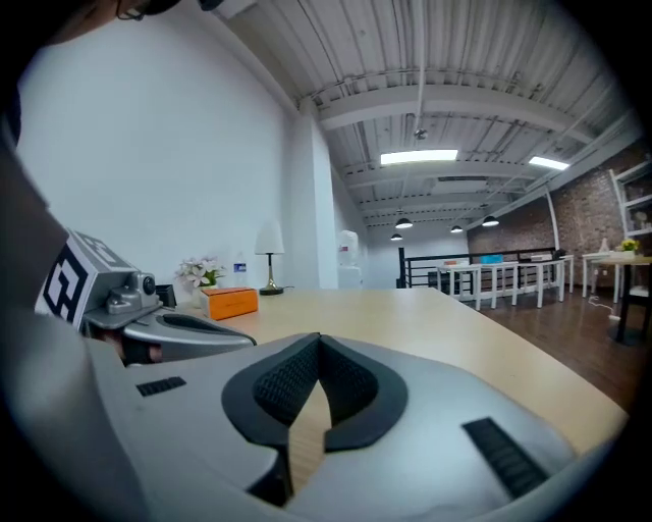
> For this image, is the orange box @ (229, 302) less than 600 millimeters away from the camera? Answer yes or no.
Yes.
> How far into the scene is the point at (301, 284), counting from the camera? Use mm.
Maybe 1257 millimeters.
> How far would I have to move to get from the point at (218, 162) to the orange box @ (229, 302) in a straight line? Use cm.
Roughly 78.9 centimeters.
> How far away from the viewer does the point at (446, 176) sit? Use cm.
267.0 centimeters or so.
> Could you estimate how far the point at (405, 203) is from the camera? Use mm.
Estimated at 3970 millimeters.
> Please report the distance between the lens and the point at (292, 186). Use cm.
I'd estimate 130.4 centimeters.
